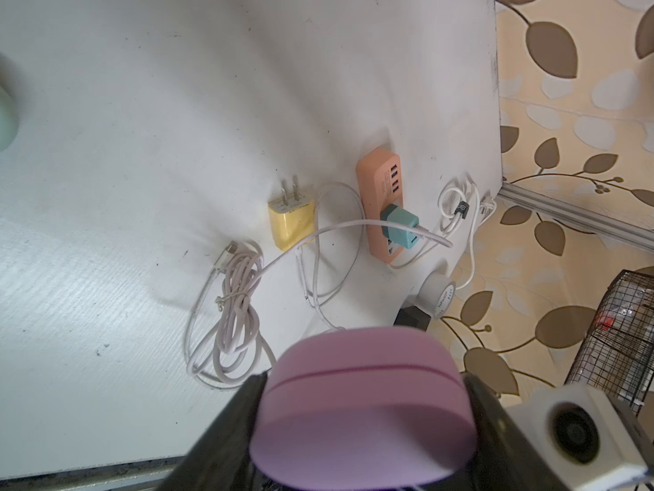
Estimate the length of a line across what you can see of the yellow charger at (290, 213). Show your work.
Physical size ~ 4.5 cm
Opposite edges: (269, 217), (315, 209)
Size in pixels = sqrt((315 - 269)**2 + (217 - 209)**2) = 47 px
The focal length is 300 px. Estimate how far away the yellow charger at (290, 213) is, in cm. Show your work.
Depth = focal length * physical size / size in pixels = 300 * 4.5 / 47 = 28.7 cm
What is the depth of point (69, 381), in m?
0.22
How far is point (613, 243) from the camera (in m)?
0.74
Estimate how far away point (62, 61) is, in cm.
16.0
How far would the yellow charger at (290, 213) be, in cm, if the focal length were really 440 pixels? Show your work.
Depth = focal length * physical size / size in pixels = 440 * 4.5 / 47 = 42.1 cm
